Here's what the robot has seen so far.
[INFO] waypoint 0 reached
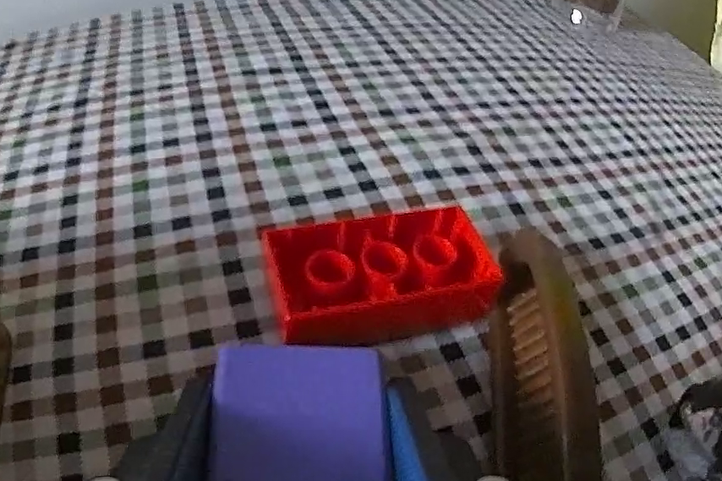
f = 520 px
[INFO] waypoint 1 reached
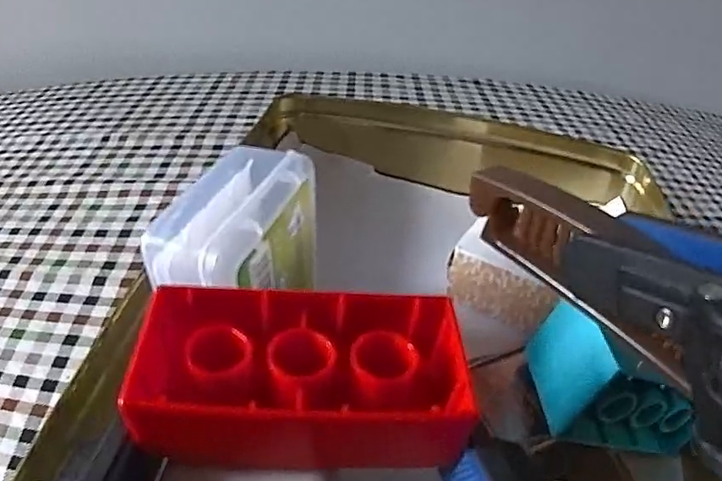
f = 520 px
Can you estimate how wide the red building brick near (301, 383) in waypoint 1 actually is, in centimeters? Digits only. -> 3.5
